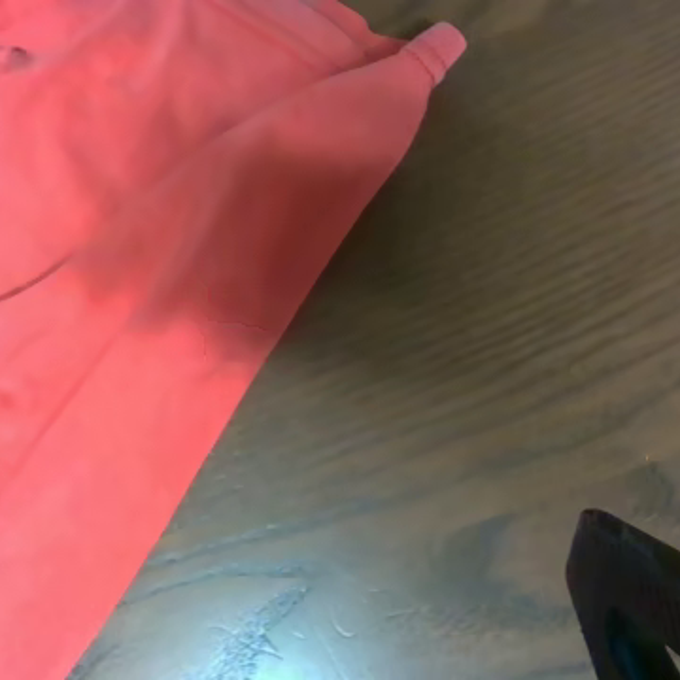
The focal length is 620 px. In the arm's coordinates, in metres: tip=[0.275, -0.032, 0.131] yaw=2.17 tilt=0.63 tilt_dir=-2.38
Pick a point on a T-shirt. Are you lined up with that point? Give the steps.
T-shirt: at (17, 197)
Spot straight below the gripper: (306, 500)
Offset right in the picture ≈ -0.125 m
Offset up in the picture ≈ 0.126 m
Picture right, in the arm's axes = (cos(yaw), sin(yaw)) = (cos(2.17), sin(2.17)) = (-0.564, 0.826)
Picture up, in the arm's axes = (-sin(yaw), cos(yaw)) = (-0.826, -0.564)
Move = offset right × picture right + offset up × picture up = -0.125 × (-0.564, 0.826) + 0.126 × (-0.826, -0.564) = (-0.034, -0.174) m
Target = tip + move = (0.275, -0.032) + (-0.034, -0.174) = (0.241, -0.206) m
Length of the move = √((-0.034)² + (-0.174)²) = 0.177 m
Lined up (within 0.02 m)? 0.177 ≥ 0.02, so no
